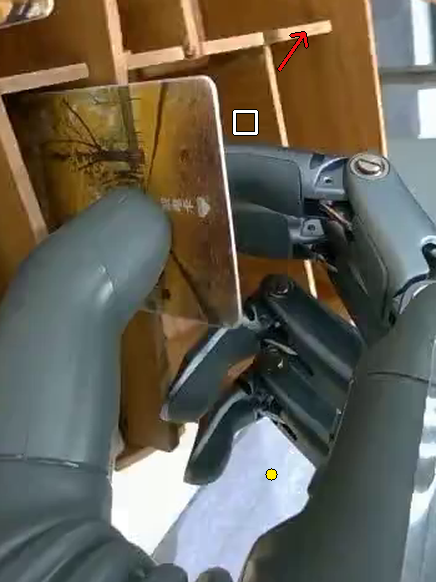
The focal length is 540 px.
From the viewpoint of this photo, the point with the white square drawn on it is 6.9 in away.
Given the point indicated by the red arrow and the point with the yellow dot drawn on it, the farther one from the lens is the point with the yellow dot drawn on it.
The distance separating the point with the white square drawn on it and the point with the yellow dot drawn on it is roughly 81.8 in.
